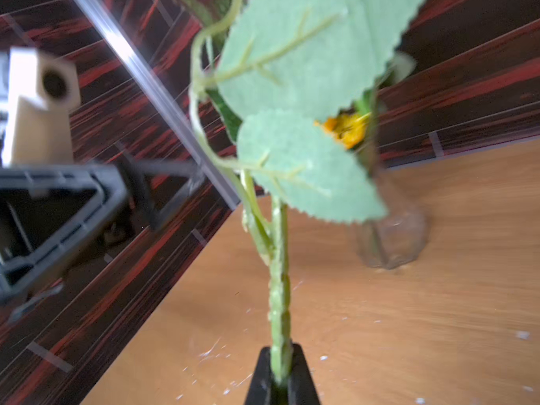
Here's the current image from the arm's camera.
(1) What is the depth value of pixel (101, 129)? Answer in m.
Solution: 0.764 metres
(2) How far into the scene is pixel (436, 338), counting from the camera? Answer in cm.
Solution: 28.5 centimetres
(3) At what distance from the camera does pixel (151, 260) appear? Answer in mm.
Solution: 815 millimetres
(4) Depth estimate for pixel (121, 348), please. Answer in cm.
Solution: 73.4 centimetres
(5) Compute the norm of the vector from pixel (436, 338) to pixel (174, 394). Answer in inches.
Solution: 16.6 inches
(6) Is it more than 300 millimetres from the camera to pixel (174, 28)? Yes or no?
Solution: yes
